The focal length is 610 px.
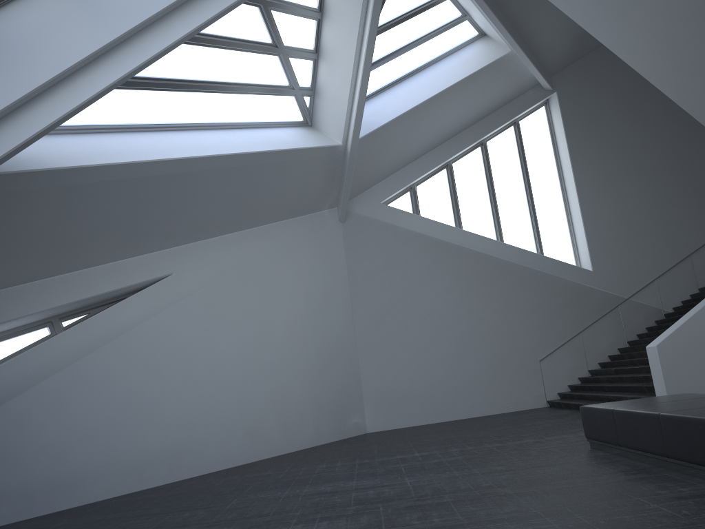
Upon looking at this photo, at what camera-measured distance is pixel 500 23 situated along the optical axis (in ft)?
50.1

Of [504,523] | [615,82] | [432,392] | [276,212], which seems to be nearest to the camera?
[504,523]

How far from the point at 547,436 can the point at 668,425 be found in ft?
14.5

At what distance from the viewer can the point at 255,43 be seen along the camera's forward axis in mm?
11960

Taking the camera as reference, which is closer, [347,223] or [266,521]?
[266,521]

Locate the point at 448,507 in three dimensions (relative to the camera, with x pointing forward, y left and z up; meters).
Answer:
(5.72, -0.90, -2.27)

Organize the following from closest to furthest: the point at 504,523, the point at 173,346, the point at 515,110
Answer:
1. the point at 504,523
2. the point at 173,346
3. the point at 515,110

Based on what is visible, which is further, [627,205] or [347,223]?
[627,205]

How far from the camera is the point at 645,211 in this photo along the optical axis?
1931 centimetres

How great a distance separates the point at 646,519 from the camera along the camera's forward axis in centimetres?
450

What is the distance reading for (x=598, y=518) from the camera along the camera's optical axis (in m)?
4.69

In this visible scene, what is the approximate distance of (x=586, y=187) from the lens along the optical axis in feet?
62.1

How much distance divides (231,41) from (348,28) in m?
2.78

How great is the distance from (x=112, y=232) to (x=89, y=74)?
9.73 feet

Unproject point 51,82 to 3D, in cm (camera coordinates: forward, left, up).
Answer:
(757, 374, 226)

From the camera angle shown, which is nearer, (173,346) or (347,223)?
(173,346)

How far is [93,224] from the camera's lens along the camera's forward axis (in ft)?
31.7

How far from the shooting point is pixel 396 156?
1688 cm

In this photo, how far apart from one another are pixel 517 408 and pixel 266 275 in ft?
26.5

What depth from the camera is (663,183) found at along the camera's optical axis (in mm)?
19746

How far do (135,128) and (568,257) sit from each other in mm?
13518

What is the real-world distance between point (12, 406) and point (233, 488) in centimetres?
321

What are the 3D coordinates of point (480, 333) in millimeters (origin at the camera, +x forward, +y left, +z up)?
(16951, -3546, -1902)
